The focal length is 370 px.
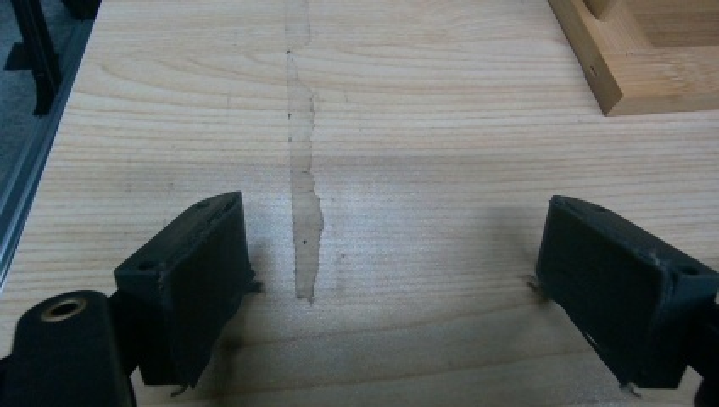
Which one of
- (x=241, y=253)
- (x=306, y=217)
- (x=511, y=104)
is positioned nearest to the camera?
(x=241, y=253)

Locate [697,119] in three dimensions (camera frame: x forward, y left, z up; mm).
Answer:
(125, -116, 29)

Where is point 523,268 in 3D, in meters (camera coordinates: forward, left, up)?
(0.101, -0.045, -0.018)

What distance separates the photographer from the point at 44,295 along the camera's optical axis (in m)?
0.097

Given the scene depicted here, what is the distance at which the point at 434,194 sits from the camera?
4.37 inches

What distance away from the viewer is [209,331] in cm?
7.1

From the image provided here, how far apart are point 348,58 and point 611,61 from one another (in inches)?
3.58

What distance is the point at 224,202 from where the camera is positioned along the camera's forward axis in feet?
0.269

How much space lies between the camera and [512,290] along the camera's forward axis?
98 mm

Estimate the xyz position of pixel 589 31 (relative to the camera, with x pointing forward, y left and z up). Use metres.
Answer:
(0.131, -0.083, 0.062)

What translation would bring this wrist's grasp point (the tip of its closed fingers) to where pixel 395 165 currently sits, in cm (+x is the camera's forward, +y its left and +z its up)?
(0.2, -0.2, 2.0)

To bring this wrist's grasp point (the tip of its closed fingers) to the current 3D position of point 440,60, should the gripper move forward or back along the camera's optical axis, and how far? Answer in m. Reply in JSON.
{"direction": "forward", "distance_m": 0.023}

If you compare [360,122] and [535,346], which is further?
[360,122]

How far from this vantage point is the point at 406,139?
0.120m

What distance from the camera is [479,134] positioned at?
12.1cm

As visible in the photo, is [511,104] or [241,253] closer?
[241,253]

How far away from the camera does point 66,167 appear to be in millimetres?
114

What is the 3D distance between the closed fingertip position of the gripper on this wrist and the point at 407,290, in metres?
0.023

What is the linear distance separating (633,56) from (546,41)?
1.17 inches

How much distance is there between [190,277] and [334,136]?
0.069 metres

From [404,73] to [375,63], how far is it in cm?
1.2

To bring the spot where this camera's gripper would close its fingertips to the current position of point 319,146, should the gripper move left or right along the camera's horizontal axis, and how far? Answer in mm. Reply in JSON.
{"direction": "left", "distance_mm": 22}

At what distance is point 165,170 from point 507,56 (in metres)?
0.127

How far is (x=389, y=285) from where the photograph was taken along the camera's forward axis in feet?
0.322

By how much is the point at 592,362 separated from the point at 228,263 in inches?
3.56

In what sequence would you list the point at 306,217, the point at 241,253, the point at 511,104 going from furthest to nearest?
the point at 511,104 > the point at 306,217 > the point at 241,253
